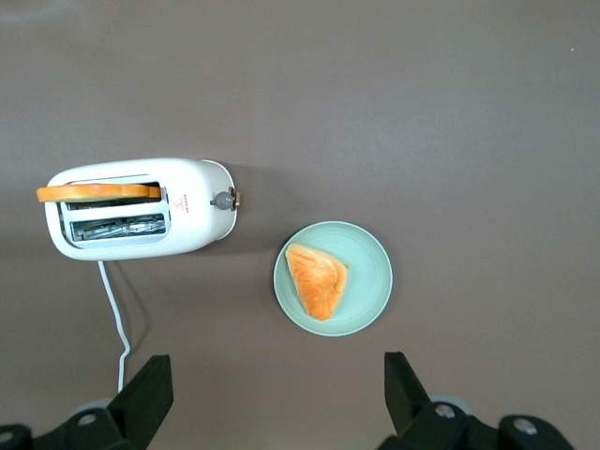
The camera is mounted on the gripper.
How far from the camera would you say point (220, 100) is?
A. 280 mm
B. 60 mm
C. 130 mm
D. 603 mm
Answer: D
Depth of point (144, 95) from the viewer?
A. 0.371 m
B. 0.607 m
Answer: B
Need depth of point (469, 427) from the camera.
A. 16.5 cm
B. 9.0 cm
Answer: B
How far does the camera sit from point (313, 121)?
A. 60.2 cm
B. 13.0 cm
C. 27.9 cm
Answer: A
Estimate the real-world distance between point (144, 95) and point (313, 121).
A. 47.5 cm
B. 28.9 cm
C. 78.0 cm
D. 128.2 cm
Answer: B
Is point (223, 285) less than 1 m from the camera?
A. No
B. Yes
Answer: B
